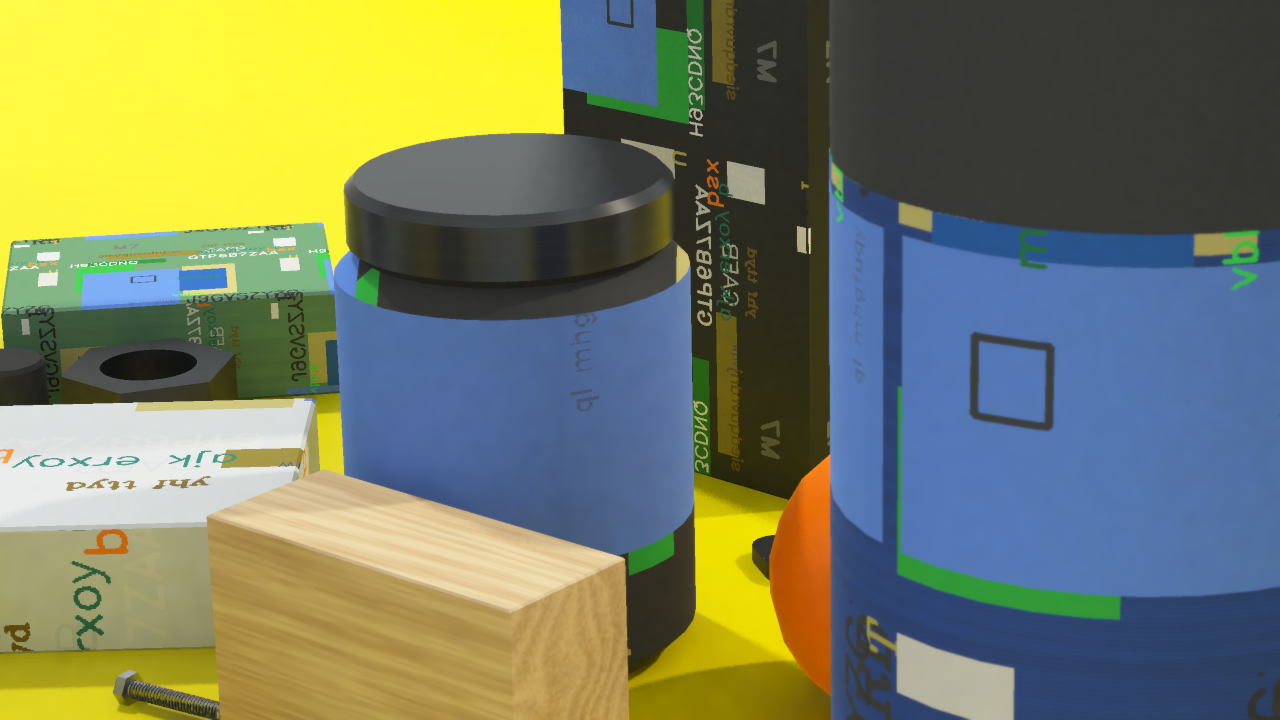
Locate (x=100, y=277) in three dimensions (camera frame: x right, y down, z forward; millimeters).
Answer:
(-143, -22, 855)

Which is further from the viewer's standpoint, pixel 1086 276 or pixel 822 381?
pixel 822 381

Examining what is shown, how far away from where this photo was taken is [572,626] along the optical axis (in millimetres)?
601

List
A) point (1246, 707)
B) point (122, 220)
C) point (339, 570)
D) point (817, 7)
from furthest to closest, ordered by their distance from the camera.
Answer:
1. point (122, 220)
2. point (817, 7)
3. point (339, 570)
4. point (1246, 707)

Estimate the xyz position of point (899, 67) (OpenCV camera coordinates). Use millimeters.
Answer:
(35, -40, 439)

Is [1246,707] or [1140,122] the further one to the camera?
[1246,707]

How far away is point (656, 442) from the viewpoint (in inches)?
25.85

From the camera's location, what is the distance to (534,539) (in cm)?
61.9

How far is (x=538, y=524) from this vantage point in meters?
0.65

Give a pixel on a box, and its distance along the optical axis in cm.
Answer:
(183, 297), 83.6 cm

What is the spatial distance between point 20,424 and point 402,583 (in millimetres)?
174

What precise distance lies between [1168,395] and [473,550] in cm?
21.0

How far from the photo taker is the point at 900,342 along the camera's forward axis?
451 mm

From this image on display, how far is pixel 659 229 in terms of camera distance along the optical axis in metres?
0.65

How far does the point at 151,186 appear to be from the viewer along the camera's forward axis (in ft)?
3.44

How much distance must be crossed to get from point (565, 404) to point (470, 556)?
4.4cm

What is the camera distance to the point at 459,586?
1.959 ft

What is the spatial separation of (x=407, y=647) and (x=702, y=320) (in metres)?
0.19
